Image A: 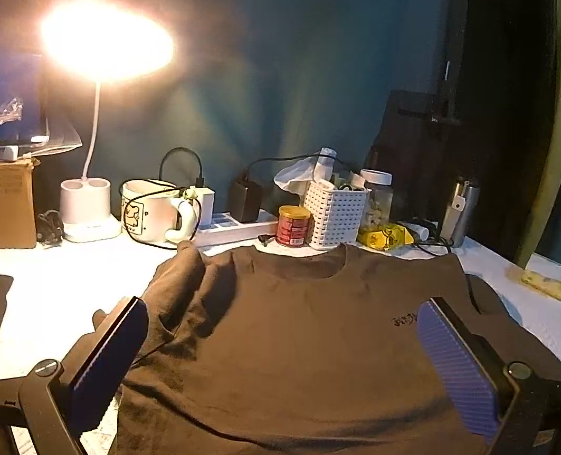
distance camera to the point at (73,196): 43.8 cm
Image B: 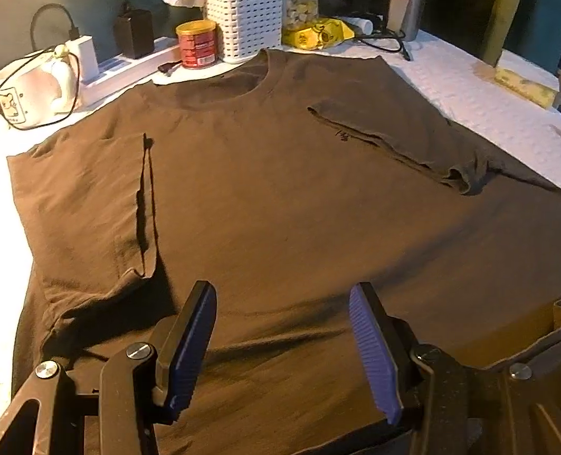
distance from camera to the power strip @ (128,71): 37.2 cm
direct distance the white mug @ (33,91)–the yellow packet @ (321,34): 41.6 cm
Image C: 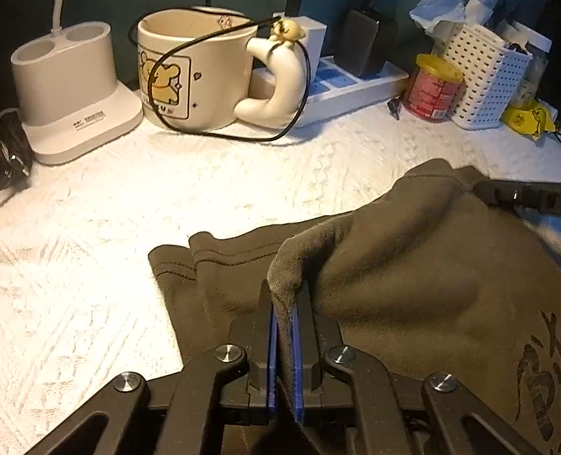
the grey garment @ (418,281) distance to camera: 15.4 cm
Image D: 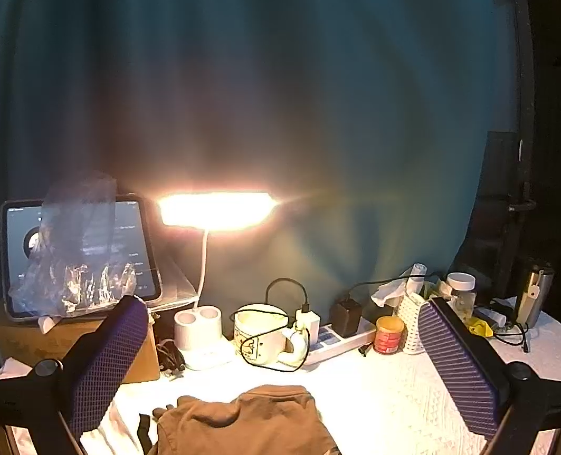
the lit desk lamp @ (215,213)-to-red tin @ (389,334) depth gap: 16.6 cm
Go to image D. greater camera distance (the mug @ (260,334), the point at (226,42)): The mug @ (260,334)
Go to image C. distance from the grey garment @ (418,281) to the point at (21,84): 30.3 cm
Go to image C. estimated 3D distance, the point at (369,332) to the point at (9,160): 24.0 cm
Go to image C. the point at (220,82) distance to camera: 22.0 cm
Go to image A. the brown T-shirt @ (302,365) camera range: 30.3 cm
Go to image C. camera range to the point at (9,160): 15.9 cm
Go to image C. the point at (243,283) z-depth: 15.3 cm
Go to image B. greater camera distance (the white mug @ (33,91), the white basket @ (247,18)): The white basket
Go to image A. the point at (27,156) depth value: 32.7 cm
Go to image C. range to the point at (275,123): 24.5 cm
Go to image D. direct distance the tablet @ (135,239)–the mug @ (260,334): 25.8 cm
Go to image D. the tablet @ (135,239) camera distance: 46.9 cm
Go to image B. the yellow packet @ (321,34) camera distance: 42.6 cm
